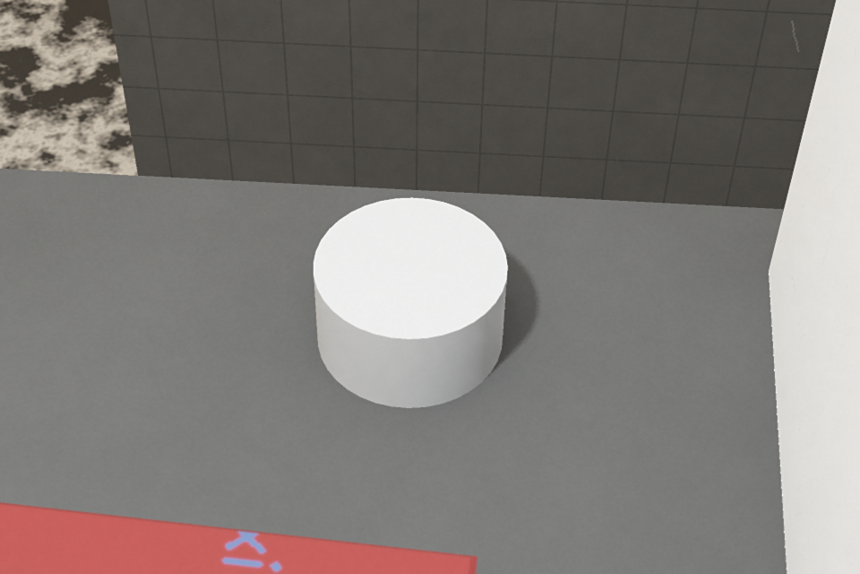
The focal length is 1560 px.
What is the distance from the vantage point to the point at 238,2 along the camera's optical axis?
0.753 m

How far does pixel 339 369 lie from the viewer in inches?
12.28

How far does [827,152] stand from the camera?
0.281m

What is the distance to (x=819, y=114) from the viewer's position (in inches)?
11.52

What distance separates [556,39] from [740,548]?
0.497 metres

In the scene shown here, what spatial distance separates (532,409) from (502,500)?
2.3 cm

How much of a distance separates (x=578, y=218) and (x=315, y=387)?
7.4 cm

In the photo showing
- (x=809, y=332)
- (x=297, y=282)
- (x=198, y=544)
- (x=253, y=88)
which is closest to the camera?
(x=198, y=544)

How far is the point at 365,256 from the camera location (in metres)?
0.310

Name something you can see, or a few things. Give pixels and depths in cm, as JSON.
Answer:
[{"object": "cylinder", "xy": [409, 301], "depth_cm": 30.2}]

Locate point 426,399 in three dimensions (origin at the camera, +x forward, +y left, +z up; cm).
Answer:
(31.0, 0.1, -2.2)

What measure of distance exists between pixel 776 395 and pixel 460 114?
49.7cm

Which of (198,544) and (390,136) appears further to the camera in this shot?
(390,136)

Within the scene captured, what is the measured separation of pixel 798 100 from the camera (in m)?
0.776

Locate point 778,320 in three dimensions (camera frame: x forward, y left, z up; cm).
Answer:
(31.9, -7.1, -0.7)

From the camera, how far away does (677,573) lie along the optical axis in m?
0.286

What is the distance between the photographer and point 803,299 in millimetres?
293
